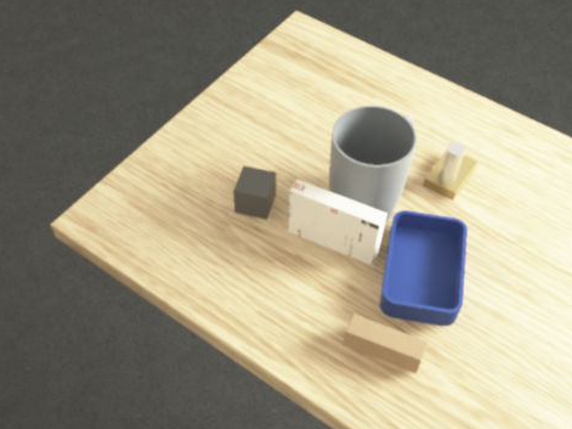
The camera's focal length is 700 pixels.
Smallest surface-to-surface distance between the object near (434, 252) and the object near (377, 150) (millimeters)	8 mm
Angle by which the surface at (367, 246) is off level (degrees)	90°
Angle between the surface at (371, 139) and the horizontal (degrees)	88°
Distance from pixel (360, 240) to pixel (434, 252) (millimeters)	100 mm
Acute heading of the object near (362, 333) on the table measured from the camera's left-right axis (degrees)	23°
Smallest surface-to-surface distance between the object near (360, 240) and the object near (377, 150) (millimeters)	17 mm
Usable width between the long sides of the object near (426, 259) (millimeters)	80 mm
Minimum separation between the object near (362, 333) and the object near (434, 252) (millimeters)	31 mm
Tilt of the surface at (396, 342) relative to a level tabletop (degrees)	0°
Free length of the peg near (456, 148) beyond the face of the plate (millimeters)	54 mm
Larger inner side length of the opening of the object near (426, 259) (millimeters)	125 mm
